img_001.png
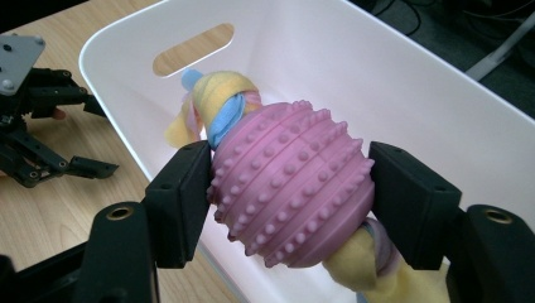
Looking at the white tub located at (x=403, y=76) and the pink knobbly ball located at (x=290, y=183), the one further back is the white tub.
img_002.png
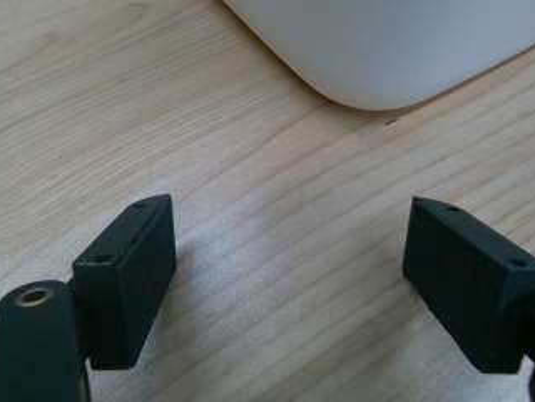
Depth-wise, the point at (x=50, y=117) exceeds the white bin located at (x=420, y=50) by 0.9 inches.
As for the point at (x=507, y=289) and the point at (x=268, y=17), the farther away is the point at (x=268, y=17).
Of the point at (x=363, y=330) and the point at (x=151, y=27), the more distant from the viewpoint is the point at (x=151, y=27).
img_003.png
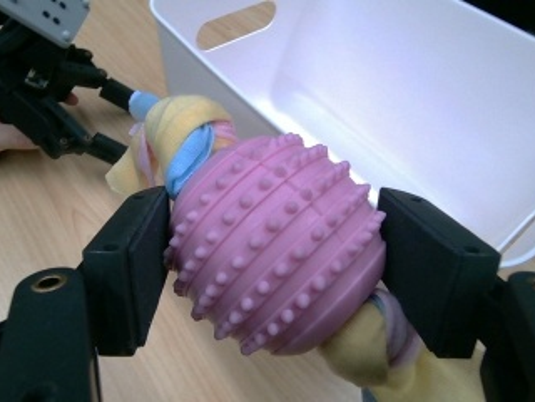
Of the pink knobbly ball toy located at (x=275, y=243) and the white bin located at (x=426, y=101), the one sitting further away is the white bin.
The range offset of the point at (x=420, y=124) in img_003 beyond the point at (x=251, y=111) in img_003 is 5.5 inches.
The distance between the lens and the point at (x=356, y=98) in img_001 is 9.7 inches.
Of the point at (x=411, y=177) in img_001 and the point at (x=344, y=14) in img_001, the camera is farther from the point at (x=344, y=14) in img_001.
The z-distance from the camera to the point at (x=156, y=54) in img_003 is 16.9 inches.
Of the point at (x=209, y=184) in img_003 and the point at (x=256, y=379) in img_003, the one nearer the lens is the point at (x=209, y=184) in img_003.
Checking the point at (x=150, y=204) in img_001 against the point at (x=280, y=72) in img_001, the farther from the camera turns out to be the point at (x=280, y=72) in img_001.
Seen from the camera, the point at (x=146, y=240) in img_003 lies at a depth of 2.9 inches.
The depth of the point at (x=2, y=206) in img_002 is 4.4 inches.
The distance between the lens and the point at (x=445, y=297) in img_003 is 2.8 inches.
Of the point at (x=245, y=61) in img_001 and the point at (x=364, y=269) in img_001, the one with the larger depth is the point at (x=245, y=61) in img_001.
